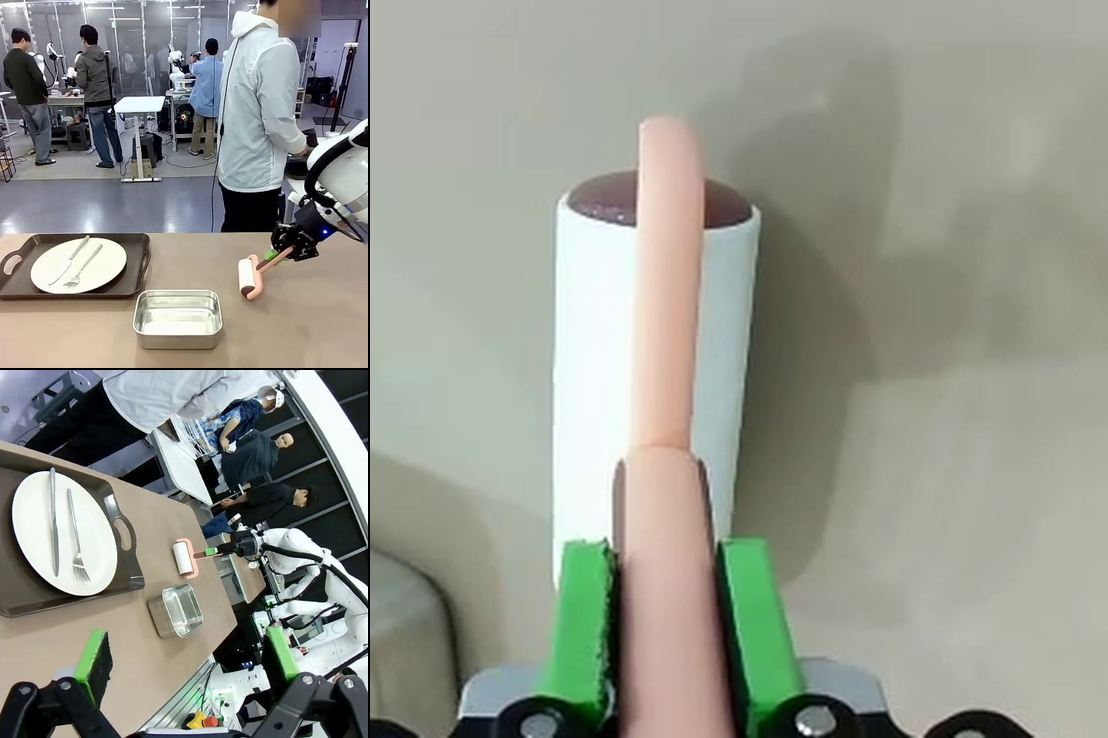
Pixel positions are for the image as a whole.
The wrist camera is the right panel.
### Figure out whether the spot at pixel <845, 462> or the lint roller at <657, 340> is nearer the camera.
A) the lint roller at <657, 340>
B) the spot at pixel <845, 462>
A

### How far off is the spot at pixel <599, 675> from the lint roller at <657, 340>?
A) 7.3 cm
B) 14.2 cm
A

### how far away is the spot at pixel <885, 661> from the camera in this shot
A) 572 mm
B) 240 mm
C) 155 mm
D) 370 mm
B

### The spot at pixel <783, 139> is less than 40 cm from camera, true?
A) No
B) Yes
B

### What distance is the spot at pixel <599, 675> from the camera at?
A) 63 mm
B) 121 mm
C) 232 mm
B

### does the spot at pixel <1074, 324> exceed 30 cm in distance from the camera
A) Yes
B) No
B

